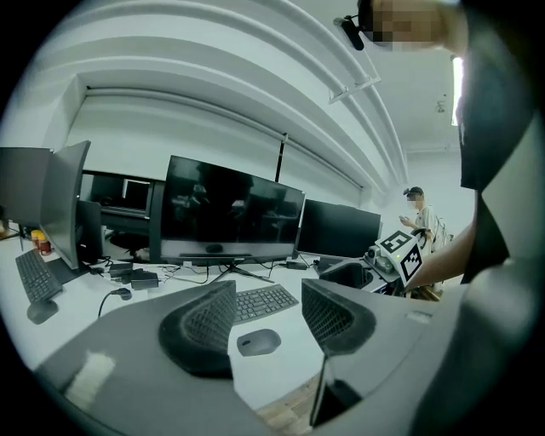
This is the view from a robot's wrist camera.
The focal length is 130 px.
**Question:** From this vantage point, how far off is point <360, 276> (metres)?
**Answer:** Point <360, 276> sits about 0.230 metres away.

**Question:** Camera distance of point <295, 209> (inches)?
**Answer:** Roughly 25.8 inches.

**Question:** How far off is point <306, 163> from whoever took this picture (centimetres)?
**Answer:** The camera is 123.3 centimetres from point <306, 163>.

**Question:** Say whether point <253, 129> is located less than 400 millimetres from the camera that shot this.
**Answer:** no

